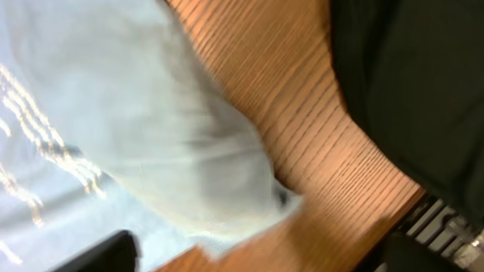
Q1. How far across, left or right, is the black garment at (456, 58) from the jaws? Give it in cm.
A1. Right by 18.2 centimetres.

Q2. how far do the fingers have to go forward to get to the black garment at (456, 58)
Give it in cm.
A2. Approx. 22.3 centimetres.

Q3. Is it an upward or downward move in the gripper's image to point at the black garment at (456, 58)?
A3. Up.

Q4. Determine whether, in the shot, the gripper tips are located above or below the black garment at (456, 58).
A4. Below.

